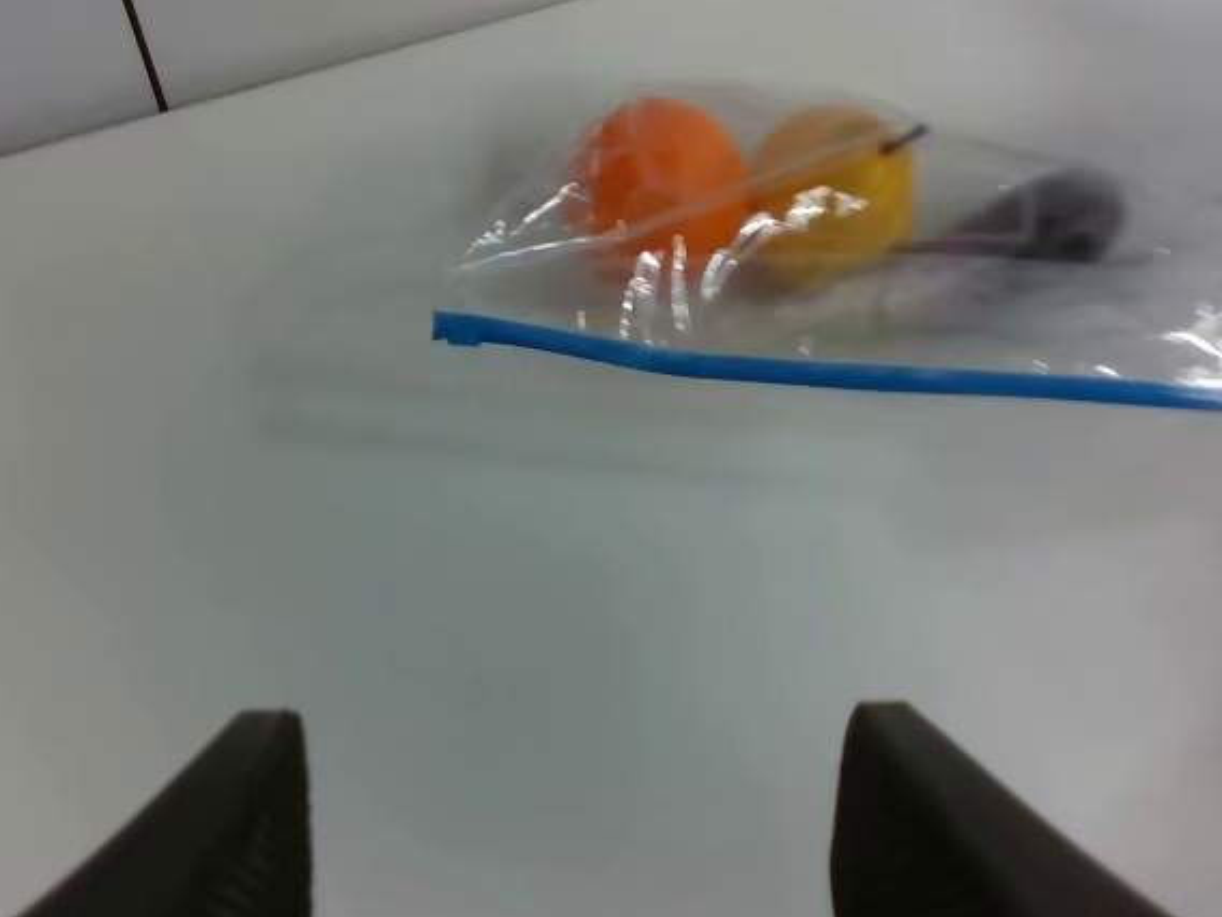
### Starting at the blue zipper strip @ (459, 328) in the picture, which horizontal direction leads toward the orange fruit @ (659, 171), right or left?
Right.

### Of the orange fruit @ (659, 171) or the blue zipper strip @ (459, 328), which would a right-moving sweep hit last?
The orange fruit.

